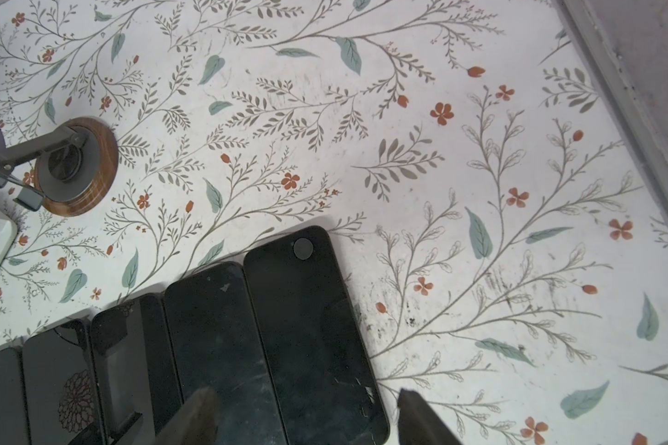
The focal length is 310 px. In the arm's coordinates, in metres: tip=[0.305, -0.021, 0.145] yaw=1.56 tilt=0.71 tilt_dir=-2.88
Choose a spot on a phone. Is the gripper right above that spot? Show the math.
Phone: at (314, 348)
Spot straight below the gripper: (344, 349)
Offset right in the picture ≈ -0.021 m
Offset up in the picture ≈ 0.001 m
Picture right, in the arm's axes = (cos(yaw), sin(yaw)) = (cos(1.56), sin(1.56)) = (0.011, 1.000)
Picture up, in the arm's axes = (-sin(yaw), cos(yaw)) = (-1.000, 0.011)
Move = offset right * picture right + offset up * picture up = -0.021 * (0.011, 1.000) + 0.001 * (-1.000, 0.011) = (-0.001, -0.021) m
Goal = tip + move = (0.305, -0.021) + (-0.001, -0.021) = (0.304, -0.042) m
Distance to move = sqrt((-0.001)^2 + (-0.021)^2) = 0.021 m
Lined up (within 0.02 m)? 0.021 >= 0.02, so no
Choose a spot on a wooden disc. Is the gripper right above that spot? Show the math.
Wooden disc: at (69, 208)
Spot straight below the gripper: (344, 349)
Offset right in the picture ≈ -0.255 m
Offset up in the picture ≈ 0.111 m
Picture right, in the arm's axes = (cos(yaw), sin(yaw)) = (cos(1.56), sin(1.56)) = (0.011, 1.000)
Picture up, in the arm's axes = (-sin(yaw), cos(yaw)) = (-1.000, 0.011)
Move = offset right * picture right + offset up * picture up = -0.255 * (0.011, 1.000) + 0.111 * (-1.000, 0.011) = (-0.114, -0.254) m
Goal = tip + move = (0.305, -0.021) + (-0.114, -0.254) = (0.191, -0.275) m
Distance to move = sqrt((-0.114)^2 + (-0.254)^2) = 0.278 m
Lined up (within 0.02 m)? 0.278 >= 0.02, so no
